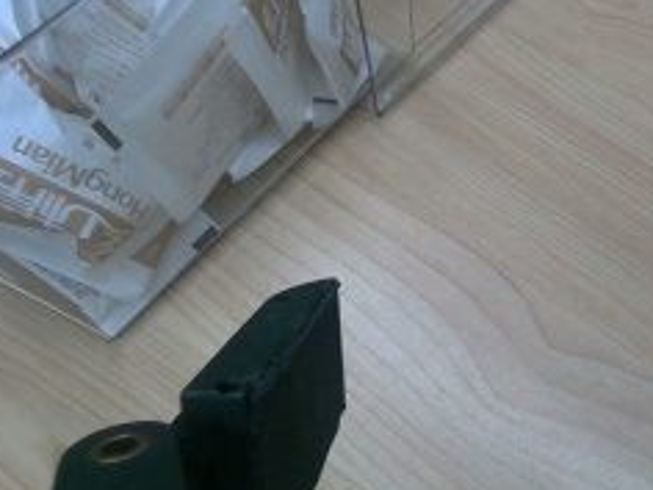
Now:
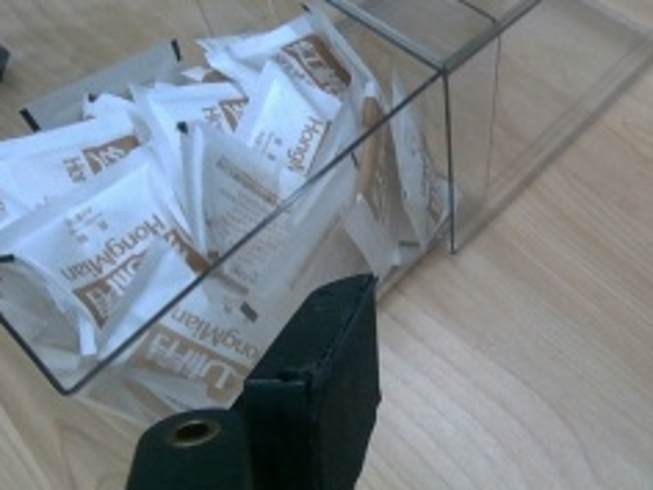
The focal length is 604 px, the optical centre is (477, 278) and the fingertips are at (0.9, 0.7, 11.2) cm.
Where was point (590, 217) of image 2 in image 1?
[533, 73]
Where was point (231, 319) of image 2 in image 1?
[94, 157]
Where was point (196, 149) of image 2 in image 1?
out of view
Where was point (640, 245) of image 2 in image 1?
[590, 99]
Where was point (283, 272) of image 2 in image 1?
[152, 92]
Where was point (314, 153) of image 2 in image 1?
out of view
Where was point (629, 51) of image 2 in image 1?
out of view
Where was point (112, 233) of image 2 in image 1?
out of view
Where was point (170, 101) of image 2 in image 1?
out of view
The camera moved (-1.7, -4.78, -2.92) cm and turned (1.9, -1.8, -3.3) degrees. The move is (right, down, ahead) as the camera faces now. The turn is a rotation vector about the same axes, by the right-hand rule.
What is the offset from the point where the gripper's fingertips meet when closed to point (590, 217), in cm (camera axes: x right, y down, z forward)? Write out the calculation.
Same point in image 1: (533, 73)
Lens distortion: small
Without the rotation = (533, 73) rotated by (-1.9, 1.8, 3.3) degrees = (563, 98)
Disparity in y = 98 − 217 = -119 px
Pixels from centre = 98 − 278 = -180 px
Depth = (focal length × move down − pixels from centre × move ahead) ÷ disparity = (604 × (-4.78) − (-180) × (-2.92)) ÷ (-119) = (-2887.12 − 525.6) ÷ (-119) = -3412.72 ÷ (-119) = 28.7 cm
Right of the camera = (x − centre x) × depth ÷ focal length = (590 − 477) × 28.7 ÷ 604 = 5.4 cm
Down from the camera = (y − centre y) × depth ÷ focal length = (217 − 278) × 28.7 ÷ 604 = -2.9 cm
Offset = (right, down, depth) − fingertips = (5.4, -2.9, 28.7) − (0.9, 0.7, 11.2) = (4.5, -3.6, 17.5) cm
Between the fingers? no
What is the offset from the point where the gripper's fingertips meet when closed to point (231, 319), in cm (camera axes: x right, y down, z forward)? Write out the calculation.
Same point in image 1: (94, 157)
Lens distortion: small
Without the rotation = (94, 157) rotated by (-1.9, 1.8, 3.3) degrees = (129, 159)
Disparity in y = 159 − 319 = -160 px
Pixels from centre = 159 − 278 = -119 px
Depth = (focal length × move down − pixels from centre × move ahead) ÷ disparity = (604 × (-4.78) − (-119) × (-2.92)) ÷ (-160) = (-2887.12 − 347.48) ÷ (-160) = -3234.6 ÷ (-160) = 20.2 cm
Right of the camera = (x − centre x) × depth ÷ focal length = (231 − 477) × 20.2 ÷ 604 = -8.2 cm
Down from the camera = (y − centre y) × depth ÷ focal length = (319 − 278) × 20.2 ÷ 604 = 1.4 cm
Offset = (right, down, depth) − fingertips = (-8.2, 1.4, 20.2) − (0.9, 0.7, 11.2) = (-9.1, 0.7, 9.0) cm
Between the fingers? no
